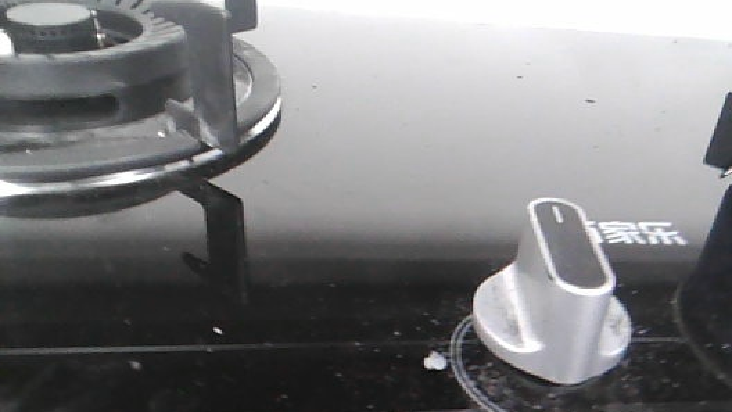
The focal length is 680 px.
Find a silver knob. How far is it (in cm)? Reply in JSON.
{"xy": [556, 314], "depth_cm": 16.5}
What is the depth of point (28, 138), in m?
0.257
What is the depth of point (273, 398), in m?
0.174
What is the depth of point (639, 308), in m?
0.222
